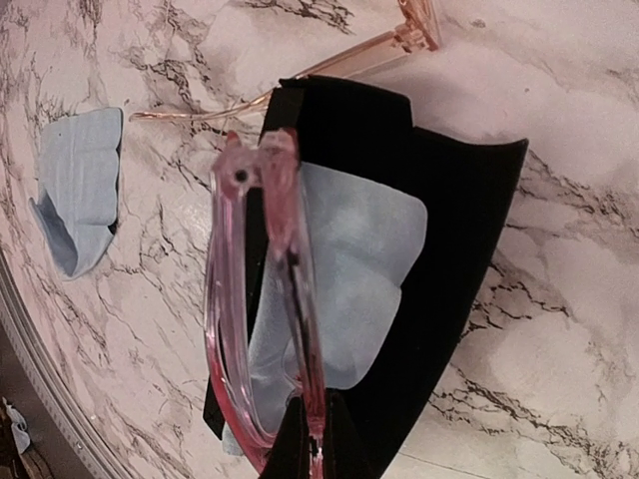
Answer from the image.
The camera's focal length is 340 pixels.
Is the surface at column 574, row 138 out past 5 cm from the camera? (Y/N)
Y
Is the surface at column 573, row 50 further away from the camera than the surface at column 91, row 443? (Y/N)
N
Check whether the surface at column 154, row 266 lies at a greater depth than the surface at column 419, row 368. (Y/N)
Y
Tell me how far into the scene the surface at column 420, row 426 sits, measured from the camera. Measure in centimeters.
about 14.0 cm
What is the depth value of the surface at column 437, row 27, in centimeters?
about 11.8 cm
